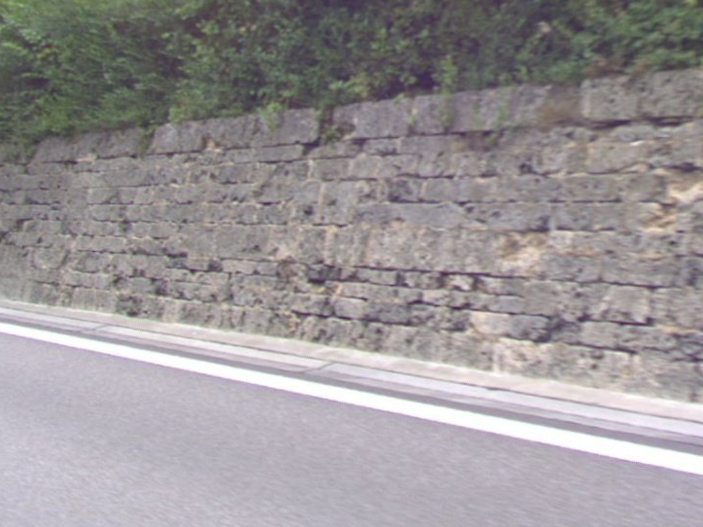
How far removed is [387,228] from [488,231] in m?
1.18

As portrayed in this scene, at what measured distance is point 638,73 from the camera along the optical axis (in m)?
7.21

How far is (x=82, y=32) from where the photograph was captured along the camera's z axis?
44.4 feet

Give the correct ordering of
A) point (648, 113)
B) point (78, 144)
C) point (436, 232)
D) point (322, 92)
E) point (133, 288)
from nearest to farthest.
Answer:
point (648, 113), point (436, 232), point (322, 92), point (133, 288), point (78, 144)

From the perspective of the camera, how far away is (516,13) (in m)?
8.03

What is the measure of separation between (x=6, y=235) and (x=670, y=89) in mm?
10886

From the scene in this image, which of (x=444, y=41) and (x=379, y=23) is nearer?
(x=444, y=41)

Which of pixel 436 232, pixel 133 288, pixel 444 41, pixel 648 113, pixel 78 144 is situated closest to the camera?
pixel 648 113

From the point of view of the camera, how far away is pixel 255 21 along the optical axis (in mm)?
10689

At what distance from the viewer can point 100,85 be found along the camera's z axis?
1340 centimetres

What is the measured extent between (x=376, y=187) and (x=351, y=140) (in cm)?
71

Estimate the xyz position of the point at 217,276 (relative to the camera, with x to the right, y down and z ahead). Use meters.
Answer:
(-1.37, 0.12, 10.49)

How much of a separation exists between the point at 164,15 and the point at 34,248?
3.76 meters

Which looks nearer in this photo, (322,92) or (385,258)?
(385,258)

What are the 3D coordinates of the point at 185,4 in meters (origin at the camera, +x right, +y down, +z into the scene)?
(-1.91, -2.93, 11.44)

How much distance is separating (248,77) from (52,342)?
3.45 m

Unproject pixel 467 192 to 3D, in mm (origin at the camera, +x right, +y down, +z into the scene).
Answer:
(965, -572, 7988)

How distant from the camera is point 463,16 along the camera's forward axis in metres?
8.43

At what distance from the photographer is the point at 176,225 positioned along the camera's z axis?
11.4 meters

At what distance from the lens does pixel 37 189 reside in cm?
1441

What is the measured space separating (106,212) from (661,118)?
800 cm

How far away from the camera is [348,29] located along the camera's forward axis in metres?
9.42
